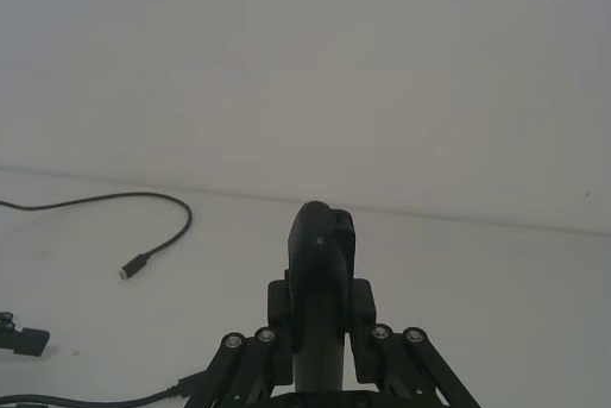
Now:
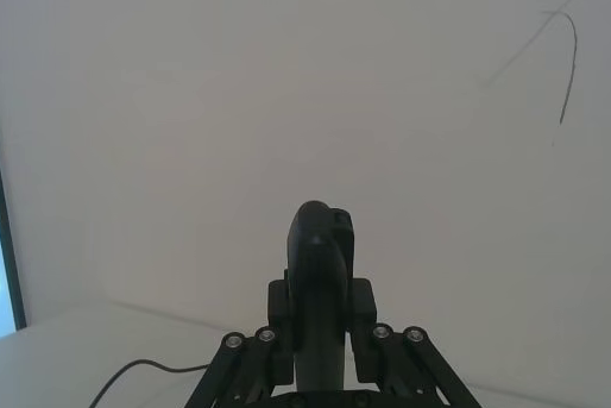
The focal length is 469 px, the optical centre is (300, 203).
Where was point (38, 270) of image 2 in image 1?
out of view
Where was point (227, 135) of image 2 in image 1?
out of view
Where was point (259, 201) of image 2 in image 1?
[111, 24]
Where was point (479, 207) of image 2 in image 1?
[344, 25]
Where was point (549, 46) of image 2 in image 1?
out of view
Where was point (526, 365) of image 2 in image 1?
[380, 181]
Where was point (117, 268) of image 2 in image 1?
out of view
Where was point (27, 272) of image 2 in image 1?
out of view
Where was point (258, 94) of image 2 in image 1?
out of view
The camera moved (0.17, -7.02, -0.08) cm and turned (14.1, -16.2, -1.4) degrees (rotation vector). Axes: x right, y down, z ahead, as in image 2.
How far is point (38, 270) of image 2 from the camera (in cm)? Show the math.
Same point in image 1: out of view, so can't triangulate
Estimated depth ≈ 95.8 cm
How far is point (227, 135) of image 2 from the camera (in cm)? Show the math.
Same point in image 1: out of view, so can't triangulate
Estimated depth ≈ 64.6 cm
